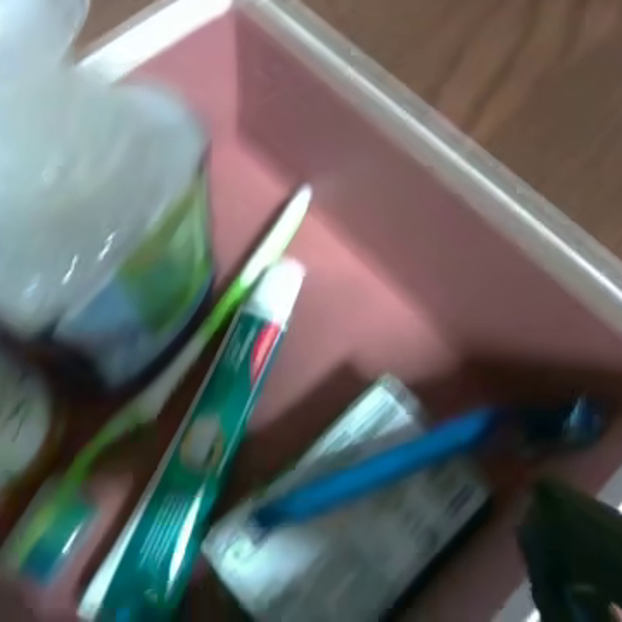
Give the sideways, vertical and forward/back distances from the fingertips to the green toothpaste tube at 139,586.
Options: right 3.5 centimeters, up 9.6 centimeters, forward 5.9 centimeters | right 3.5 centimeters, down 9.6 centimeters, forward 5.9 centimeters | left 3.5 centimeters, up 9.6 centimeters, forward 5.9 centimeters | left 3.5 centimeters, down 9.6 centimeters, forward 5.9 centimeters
left 3.5 centimeters, down 9.6 centimeters, forward 5.9 centimeters

